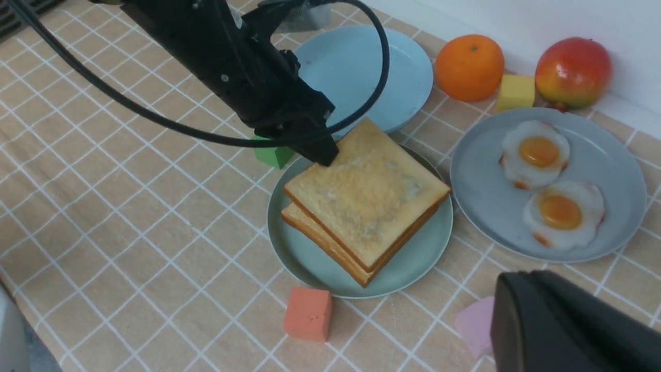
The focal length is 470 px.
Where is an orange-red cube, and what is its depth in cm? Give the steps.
Pixel: (308, 313)
Edges: (304, 339), (312, 288)
Apparent span = sqrt((312 - 304)**2 + (339 - 288)**2) = 52 px
Physical span ~ 4.4 cm
Depth = focal length * physical span / apparent span = 470 * 4.4 / 52 = 39.8 cm
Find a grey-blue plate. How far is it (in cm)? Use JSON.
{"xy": [602, 163], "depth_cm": 50.1}
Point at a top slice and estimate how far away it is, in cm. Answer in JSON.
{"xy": [365, 195], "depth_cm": 45.6}
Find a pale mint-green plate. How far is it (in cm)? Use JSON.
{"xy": [306, 261], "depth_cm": 47.2}
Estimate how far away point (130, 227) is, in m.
0.517
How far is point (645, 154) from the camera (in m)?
0.506
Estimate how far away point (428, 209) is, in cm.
44.9
